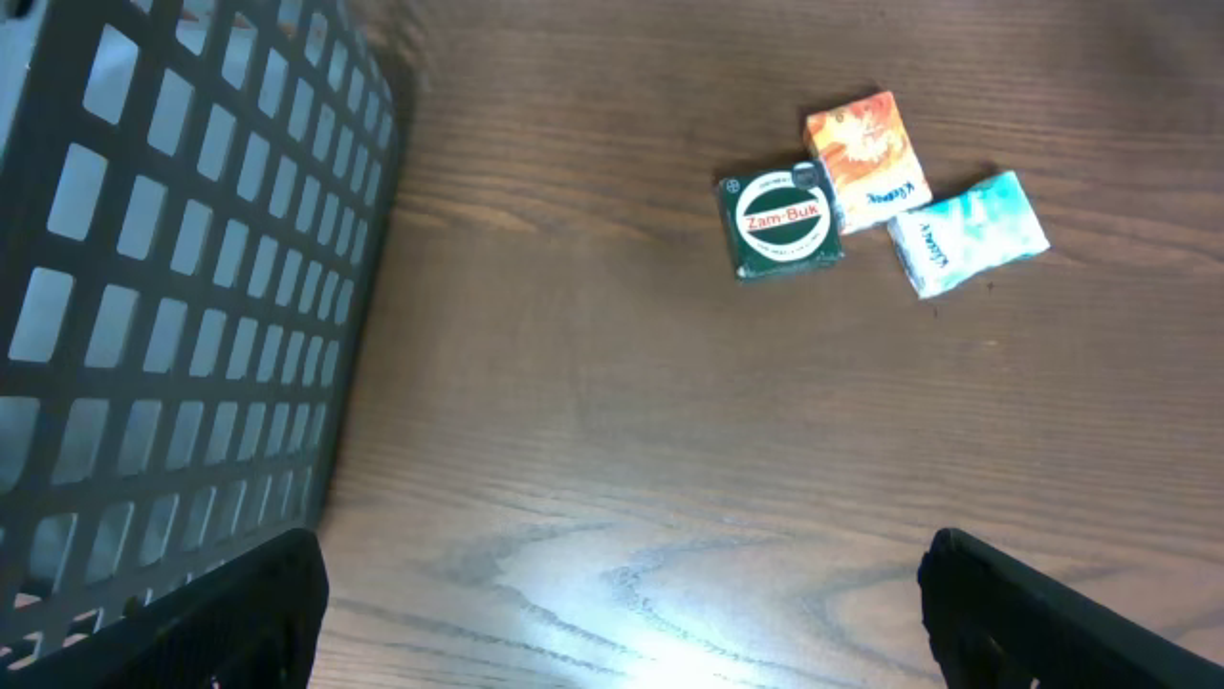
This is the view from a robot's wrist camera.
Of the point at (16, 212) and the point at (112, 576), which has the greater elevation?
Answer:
The point at (16, 212)
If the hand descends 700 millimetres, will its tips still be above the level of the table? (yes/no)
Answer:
No
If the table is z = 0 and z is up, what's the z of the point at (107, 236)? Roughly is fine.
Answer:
226 millimetres
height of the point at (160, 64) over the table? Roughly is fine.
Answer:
223 millimetres
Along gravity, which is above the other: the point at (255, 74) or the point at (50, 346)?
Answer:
The point at (50, 346)
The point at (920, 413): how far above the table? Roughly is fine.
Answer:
0 millimetres
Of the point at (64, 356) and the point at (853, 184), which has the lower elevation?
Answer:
The point at (853, 184)
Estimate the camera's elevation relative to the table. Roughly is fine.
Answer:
390 millimetres
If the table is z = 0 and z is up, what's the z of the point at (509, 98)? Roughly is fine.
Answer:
0 millimetres
